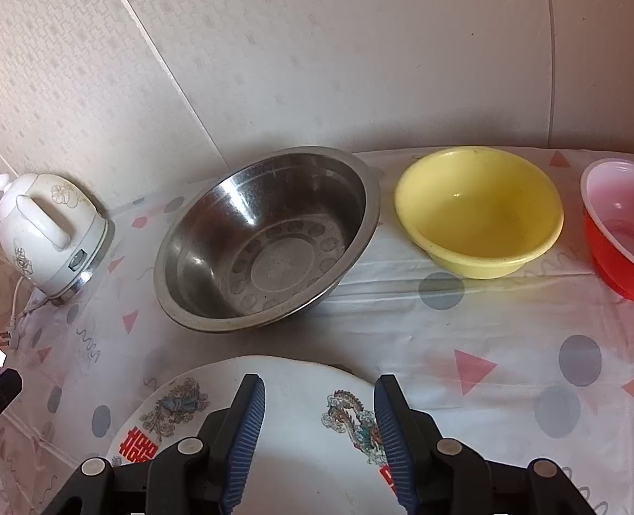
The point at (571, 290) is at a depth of 17.4 cm.
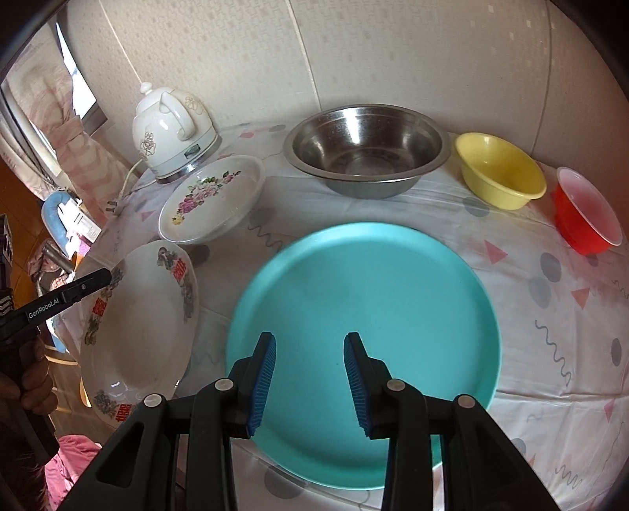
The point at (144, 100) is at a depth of 26.2 cm.
